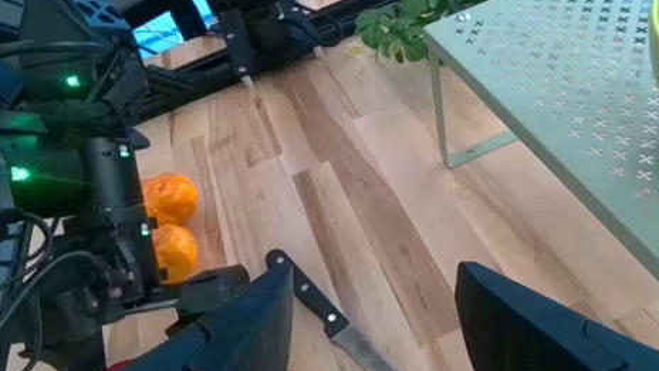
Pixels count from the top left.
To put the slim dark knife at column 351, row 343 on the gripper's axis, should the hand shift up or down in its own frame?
down
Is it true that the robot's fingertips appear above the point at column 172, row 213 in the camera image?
no
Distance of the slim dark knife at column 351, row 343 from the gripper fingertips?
approximately 263mm
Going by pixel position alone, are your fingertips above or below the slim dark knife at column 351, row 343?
above
